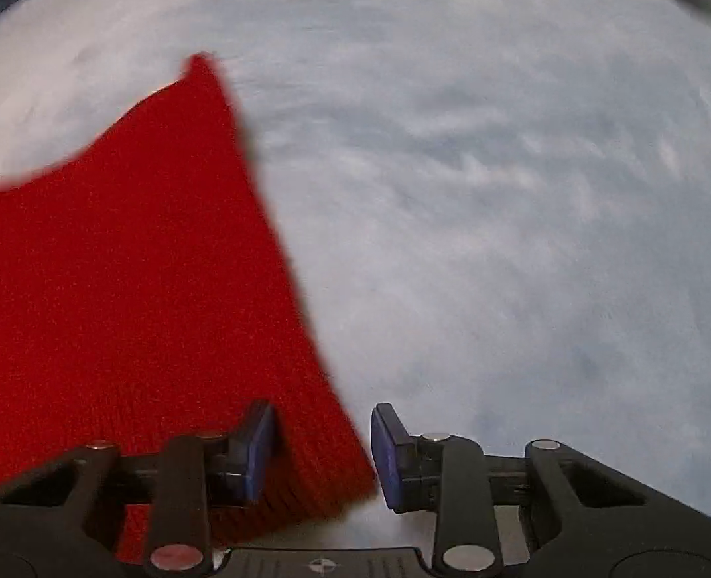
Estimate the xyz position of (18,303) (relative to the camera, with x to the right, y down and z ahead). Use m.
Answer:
(-0.200, 0.008, 0.249)

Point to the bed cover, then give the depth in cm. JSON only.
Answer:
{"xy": [561, 251], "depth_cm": 20.3}

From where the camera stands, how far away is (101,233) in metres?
0.263

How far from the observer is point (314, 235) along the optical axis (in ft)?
0.796

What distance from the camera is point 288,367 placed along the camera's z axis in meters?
0.181

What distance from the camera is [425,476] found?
9.2cm

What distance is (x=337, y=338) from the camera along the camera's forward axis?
8.25 inches

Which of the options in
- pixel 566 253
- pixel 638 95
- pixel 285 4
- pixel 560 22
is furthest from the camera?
pixel 285 4

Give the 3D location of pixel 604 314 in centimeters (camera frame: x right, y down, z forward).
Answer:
(10.1, 1.0, 18.4)

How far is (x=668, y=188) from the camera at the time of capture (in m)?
0.205

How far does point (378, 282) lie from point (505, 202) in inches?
2.81

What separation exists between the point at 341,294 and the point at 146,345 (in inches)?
3.69

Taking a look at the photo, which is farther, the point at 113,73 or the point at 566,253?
the point at 113,73

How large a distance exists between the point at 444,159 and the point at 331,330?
0.352ft

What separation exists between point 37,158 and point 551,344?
445 millimetres

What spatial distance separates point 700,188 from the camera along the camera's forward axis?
7.89 inches

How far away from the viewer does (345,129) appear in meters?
0.280

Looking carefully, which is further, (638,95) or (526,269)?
(638,95)
